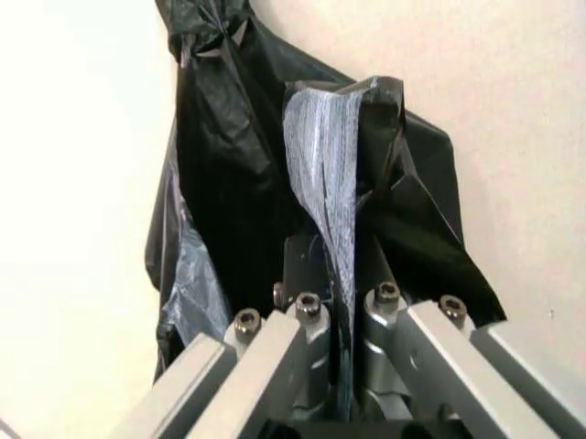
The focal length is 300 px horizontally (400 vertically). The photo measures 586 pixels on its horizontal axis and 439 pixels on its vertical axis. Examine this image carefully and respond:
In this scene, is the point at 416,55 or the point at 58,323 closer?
the point at 416,55

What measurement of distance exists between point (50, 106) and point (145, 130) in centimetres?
8.1

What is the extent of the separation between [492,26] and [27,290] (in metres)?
0.497

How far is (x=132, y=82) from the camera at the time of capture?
24.0 centimetres

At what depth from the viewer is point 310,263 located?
0.370 feet

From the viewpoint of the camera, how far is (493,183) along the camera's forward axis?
25.4cm

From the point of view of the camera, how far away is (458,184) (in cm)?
25.8

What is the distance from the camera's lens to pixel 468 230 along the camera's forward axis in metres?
0.274

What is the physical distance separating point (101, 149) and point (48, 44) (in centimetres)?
6.8

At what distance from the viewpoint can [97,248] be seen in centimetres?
31.1

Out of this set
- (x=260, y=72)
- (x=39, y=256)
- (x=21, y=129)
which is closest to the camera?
(x=260, y=72)

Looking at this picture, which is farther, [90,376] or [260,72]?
[90,376]

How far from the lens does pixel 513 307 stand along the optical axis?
305mm

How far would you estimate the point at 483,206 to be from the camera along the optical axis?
0.263 meters

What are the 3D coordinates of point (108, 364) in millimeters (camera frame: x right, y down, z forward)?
(-240, 144, 389)

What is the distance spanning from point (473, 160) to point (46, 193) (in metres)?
0.395

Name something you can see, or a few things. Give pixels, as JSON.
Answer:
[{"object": "garbage bag", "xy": [334, 173]}]

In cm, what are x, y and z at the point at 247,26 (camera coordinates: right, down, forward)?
(-2.8, -9.6, 19.8)
